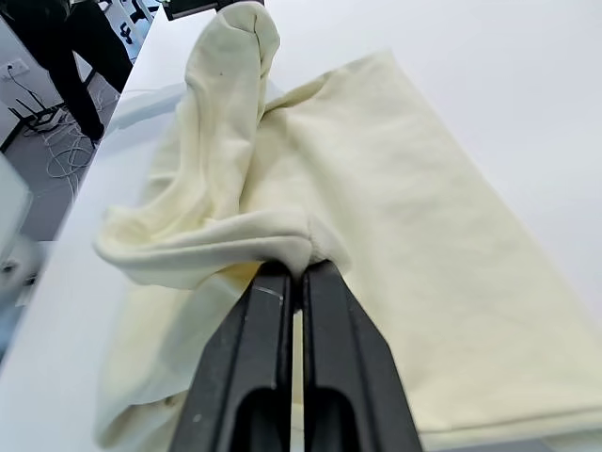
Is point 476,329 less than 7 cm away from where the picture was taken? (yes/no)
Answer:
no
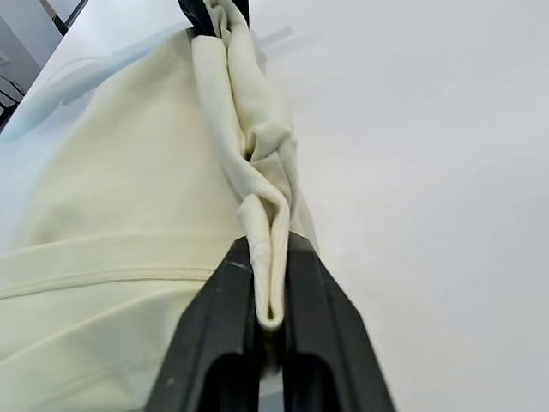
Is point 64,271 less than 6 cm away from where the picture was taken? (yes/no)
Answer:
no
